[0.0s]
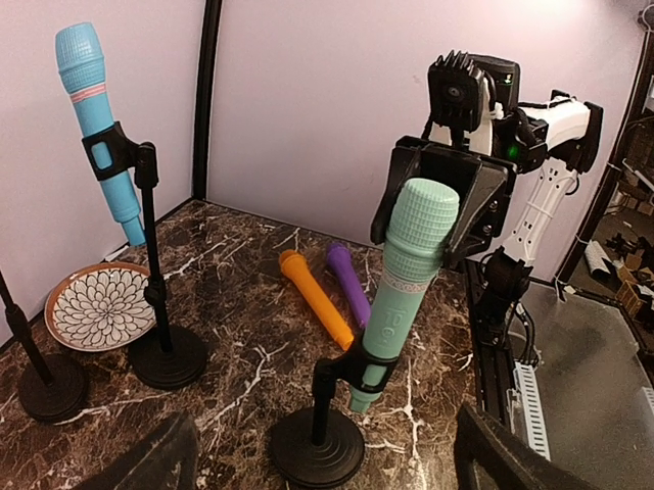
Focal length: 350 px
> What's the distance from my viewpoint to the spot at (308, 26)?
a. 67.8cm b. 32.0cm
a.
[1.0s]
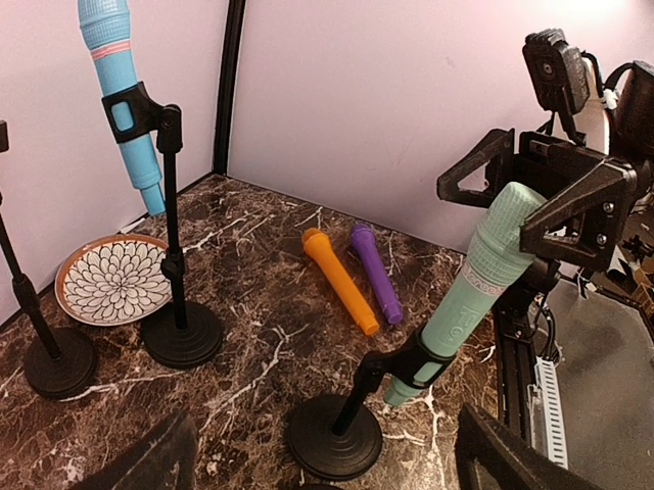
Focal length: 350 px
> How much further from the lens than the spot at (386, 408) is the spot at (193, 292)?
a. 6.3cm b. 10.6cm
b.
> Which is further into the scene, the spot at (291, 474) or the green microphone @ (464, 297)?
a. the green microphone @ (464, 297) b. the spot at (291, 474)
b.
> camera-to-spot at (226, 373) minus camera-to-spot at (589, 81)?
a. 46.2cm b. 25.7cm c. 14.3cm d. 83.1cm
b.
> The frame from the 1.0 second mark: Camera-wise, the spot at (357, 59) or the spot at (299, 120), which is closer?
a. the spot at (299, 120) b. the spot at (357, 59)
b.
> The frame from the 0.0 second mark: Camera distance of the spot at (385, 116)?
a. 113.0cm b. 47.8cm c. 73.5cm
c.
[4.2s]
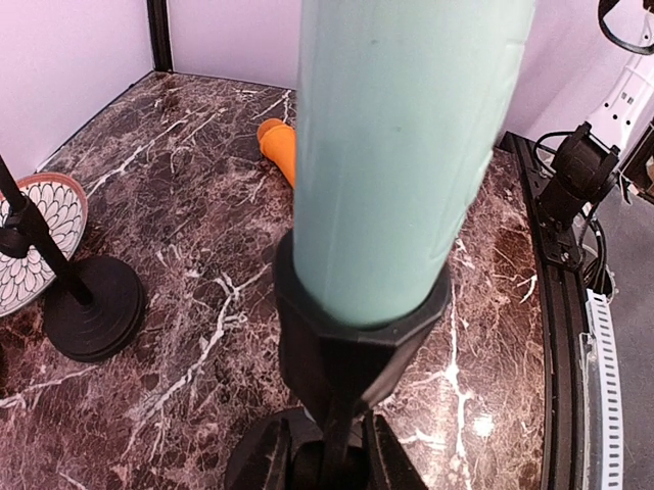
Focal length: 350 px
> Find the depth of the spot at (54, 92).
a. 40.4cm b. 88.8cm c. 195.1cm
a.
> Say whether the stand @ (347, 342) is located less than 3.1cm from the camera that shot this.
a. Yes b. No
b.
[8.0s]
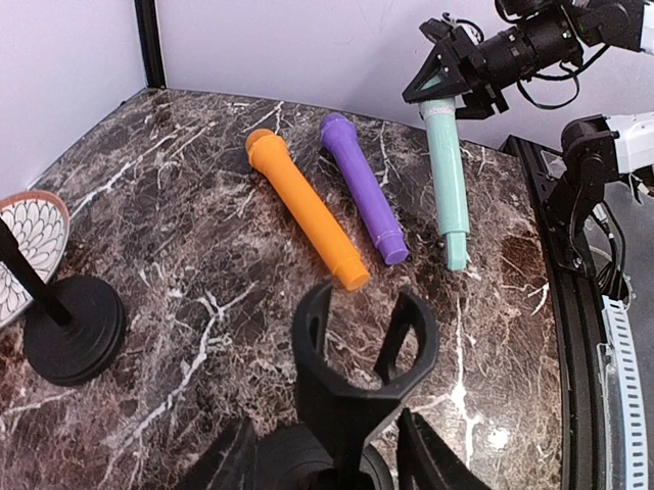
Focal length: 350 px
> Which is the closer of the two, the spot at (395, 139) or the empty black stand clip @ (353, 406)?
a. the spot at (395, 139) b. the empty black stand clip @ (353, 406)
b.
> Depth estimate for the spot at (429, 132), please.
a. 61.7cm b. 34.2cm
b.
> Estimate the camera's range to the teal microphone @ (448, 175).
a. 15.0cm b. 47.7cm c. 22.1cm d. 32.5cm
d.
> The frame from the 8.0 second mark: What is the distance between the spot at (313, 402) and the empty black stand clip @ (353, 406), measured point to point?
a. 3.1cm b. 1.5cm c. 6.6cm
b.
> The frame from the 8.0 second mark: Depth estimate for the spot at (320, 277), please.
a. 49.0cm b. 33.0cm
b.
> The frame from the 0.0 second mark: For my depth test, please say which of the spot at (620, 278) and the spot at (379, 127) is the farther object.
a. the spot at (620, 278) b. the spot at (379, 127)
a.
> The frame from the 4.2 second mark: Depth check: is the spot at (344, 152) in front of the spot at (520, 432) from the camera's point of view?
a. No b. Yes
b.
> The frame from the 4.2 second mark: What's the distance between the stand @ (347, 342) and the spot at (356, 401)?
1.8cm
